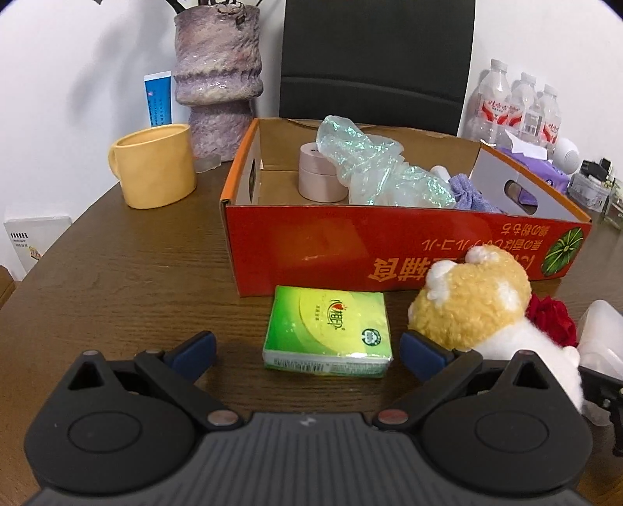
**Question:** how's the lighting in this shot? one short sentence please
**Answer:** the scene is evenly lit and bright enough to see things clearly.

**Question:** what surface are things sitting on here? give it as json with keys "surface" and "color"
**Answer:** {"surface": "wooden table", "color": "dark brown"}

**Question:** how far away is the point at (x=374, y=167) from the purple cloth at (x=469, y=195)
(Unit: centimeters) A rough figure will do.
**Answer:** 14

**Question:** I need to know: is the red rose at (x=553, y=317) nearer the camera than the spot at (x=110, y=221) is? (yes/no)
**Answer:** yes

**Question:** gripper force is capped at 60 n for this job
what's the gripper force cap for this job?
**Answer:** 60 n

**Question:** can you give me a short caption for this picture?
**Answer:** gripper facing a cluttered tabletop

